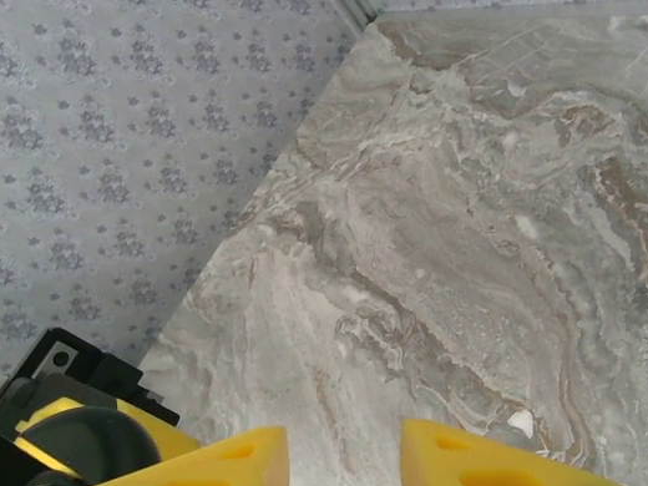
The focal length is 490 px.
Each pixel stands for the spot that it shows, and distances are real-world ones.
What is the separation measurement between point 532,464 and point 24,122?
704 mm

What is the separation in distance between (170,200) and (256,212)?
0.445 feet

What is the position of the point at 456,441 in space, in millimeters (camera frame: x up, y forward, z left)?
(-33, 78, -22)

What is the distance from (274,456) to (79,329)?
75.2 centimetres

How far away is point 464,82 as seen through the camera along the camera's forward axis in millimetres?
601

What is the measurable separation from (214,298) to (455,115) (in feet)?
1.349

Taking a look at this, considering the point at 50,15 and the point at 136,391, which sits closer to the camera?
the point at 136,391

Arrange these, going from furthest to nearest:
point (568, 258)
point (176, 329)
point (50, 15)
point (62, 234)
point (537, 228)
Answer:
point (176, 329)
point (62, 234)
point (50, 15)
point (537, 228)
point (568, 258)

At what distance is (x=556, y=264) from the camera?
0.419 m

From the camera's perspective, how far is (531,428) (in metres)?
0.368

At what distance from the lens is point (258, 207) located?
2.460 ft

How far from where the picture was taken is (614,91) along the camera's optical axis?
0.464 metres

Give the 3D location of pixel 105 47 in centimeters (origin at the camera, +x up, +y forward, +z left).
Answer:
(25.3, 64.6, 28.4)

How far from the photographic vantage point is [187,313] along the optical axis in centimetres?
73.1

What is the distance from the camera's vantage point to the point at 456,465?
0.069m

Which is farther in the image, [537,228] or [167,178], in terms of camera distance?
[167,178]

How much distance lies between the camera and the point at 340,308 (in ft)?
1.802

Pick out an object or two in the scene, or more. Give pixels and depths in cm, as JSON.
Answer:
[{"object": "tiny white fleck", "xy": [520, 425], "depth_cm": 37.4}]
